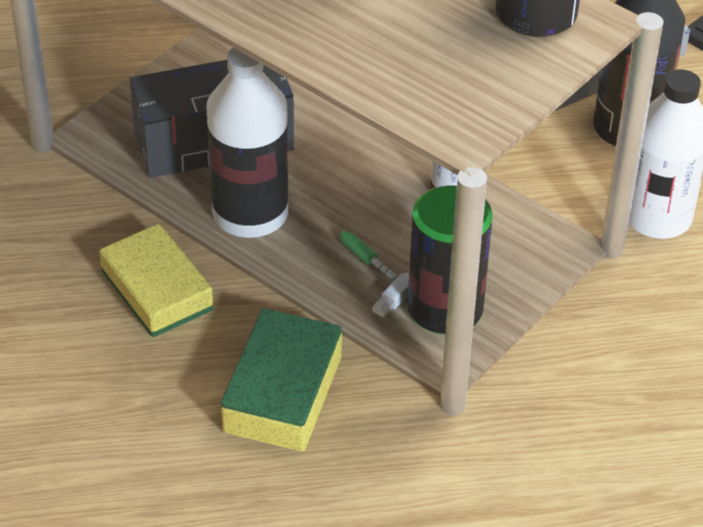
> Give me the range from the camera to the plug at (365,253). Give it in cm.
168
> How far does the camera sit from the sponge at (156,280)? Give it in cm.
164
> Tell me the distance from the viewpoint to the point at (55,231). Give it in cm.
172
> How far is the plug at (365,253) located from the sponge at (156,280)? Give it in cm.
19
